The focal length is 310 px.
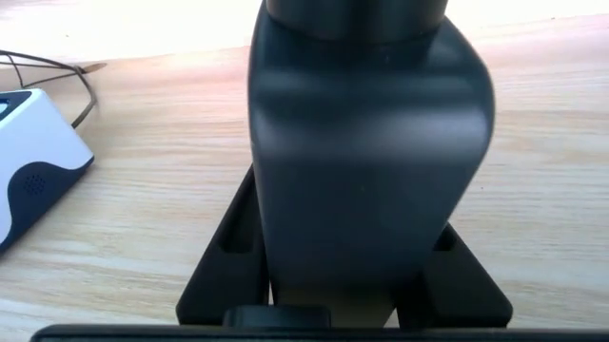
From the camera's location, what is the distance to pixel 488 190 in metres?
0.168

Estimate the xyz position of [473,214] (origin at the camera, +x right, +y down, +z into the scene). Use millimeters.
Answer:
(86, 22, 158)

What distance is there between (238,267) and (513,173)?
0.169 m

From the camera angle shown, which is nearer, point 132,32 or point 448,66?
point 448,66

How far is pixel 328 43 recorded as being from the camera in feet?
0.154

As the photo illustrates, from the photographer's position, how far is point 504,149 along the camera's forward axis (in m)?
0.192

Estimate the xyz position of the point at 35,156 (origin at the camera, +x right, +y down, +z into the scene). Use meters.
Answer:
(-0.177, -0.009, 0.201)

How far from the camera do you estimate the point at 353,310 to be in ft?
0.285

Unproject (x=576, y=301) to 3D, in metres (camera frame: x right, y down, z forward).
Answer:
(0.105, 0.051, 0.119)

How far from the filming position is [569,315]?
11.5 cm

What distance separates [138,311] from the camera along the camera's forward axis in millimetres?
142

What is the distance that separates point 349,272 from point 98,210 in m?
0.197

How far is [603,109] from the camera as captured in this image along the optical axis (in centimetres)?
20.8

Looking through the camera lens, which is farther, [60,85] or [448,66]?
[60,85]

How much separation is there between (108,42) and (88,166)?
1.085 ft

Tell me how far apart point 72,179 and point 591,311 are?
12.03 inches

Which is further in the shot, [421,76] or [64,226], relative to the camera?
[64,226]

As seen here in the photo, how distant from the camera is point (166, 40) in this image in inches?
18.04

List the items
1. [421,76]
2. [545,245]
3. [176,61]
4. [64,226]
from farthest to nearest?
[176,61] > [64,226] > [545,245] > [421,76]

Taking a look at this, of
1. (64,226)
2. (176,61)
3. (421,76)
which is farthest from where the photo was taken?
(176,61)

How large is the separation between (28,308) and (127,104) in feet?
0.795

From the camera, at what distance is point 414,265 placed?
0.071 metres

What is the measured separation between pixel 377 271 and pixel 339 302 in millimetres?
18
